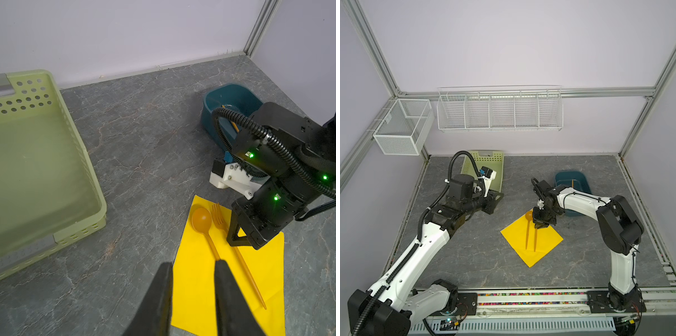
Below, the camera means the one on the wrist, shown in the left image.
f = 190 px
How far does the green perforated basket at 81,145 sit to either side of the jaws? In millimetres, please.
Left: 165 mm.
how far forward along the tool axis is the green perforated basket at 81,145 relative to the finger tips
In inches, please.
8.4 in.
